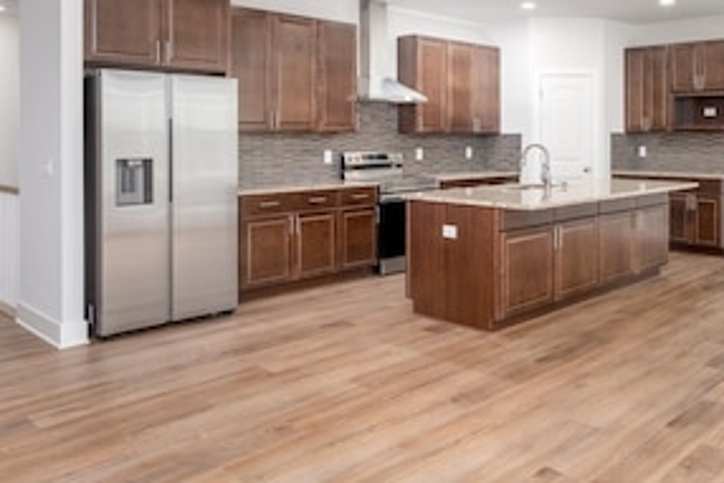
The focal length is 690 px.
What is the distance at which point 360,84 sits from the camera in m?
6.83

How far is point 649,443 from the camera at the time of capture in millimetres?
2936

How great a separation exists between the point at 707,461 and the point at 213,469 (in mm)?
1973

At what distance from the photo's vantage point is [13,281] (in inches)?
234

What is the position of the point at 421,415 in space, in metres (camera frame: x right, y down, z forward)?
(0.31, 0.80, 3.41)

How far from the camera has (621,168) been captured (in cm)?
799

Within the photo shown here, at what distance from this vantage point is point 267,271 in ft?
19.5

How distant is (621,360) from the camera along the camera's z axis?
13.0 ft

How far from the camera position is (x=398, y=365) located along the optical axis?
4137 mm

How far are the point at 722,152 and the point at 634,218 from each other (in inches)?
98.0

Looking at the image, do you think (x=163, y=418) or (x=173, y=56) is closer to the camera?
(x=163, y=418)

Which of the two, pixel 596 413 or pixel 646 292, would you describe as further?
pixel 646 292

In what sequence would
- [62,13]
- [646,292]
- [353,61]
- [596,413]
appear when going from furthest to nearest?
1. [353,61]
2. [646,292]
3. [62,13]
4. [596,413]

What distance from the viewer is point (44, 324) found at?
5.14m

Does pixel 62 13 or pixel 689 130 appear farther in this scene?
pixel 689 130

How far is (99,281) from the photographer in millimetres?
5004

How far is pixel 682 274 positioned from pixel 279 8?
446cm

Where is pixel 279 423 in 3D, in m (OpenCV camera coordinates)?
(-0.33, 0.80, 3.44)

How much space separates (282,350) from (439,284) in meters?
1.17

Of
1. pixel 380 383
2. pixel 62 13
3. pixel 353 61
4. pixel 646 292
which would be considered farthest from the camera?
pixel 353 61

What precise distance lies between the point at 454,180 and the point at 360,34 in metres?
1.80

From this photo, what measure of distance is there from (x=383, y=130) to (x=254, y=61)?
1764 mm

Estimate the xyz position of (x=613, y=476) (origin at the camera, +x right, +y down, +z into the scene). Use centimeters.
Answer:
(99, 91, 271)
